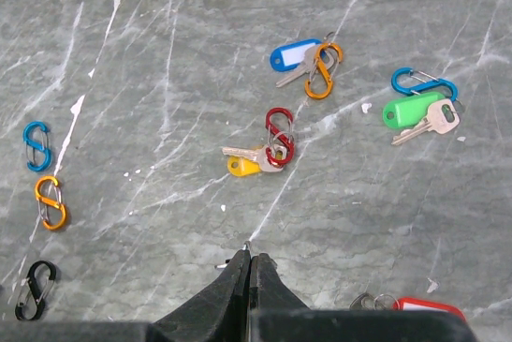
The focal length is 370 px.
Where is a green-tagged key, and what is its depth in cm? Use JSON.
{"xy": [404, 111], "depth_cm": 28.5}
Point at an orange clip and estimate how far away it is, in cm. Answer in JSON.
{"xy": [45, 200], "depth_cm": 31.7}
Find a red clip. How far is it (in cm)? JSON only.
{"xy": [285, 138], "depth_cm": 29.4}
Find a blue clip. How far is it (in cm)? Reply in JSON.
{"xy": [42, 147], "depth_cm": 32.9}
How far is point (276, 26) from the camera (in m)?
0.332
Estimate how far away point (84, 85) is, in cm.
34.8
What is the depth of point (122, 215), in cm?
30.7
